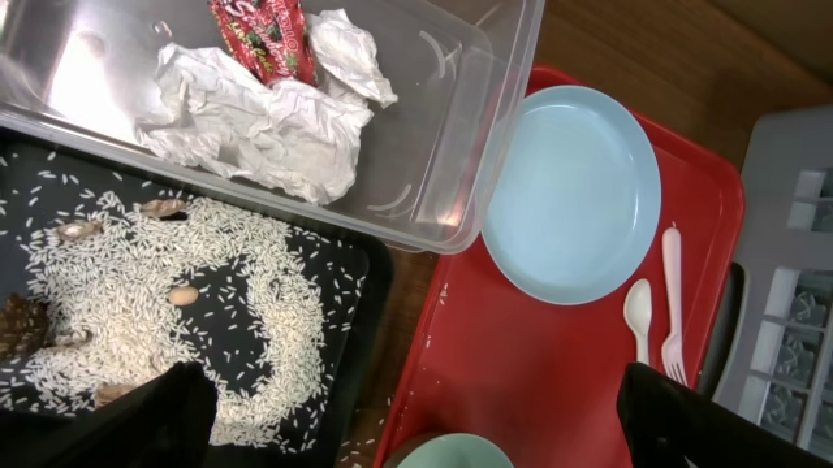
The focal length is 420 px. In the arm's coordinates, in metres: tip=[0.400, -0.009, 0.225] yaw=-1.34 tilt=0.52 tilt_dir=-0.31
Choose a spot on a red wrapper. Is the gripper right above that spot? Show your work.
Red wrapper: at (262, 24)
Spot straight below the gripper: (327, 274)
Error right in the image ≈ -0.046 m
Error up in the image ≈ 0.166 m
Image right, in the arm's axes = (cos(yaw), sin(yaw)) = (cos(-1.34), sin(-1.34)) = (0.229, -0.973)
Image up, in the arm's axes = (-sin(yaw), cos(yaw)) = (0.973, 0.229)
Move = error right × image right + error up × image up = -0.046 × (0.229, -0.973) + 0.166 × (0.973, 0.229) = (0.151, 0.083) m
Target = tip + move = (0.400, -0.009) + (0.151, 0.083) = (0.551, 0.074) m
Length of the move = √(0.151² + 0.083²) = 0.172 m
Lined up (within 0.02 m)? 0.172 ≥ 0.02, so no
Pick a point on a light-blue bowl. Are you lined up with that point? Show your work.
Light-blue bowl: at (574, 208)
Spot straight below the gripper: (327, 274)
Error right in the image ≈ 0.215 m
Error up in the image ≈ 0.055 m
Image right, in the arm's axes = (cos(yaw), sin(yaw)) = (cos(-1.34), sin(-1.34)) = (0.229, -0.973)
Image up, in the arm's axes = (-sin(yaw), cos(yaw)) = (0.973, 0.229)
Move = error right × image right + error up × image up = 0.215 × (0.229, -0.973) + 0.055 × (0.973, 0.229) = (0.103, -0.197) m
Target = tip + move = (0.400, -0.009) + (0.103, -0.197) = (0.503, -0.206) m
Length of the move = √(0.103² + (-0.197)²) = 0.222 m
Lined up (within 0.02 m)? 0.222 ≥ 0.02, so no
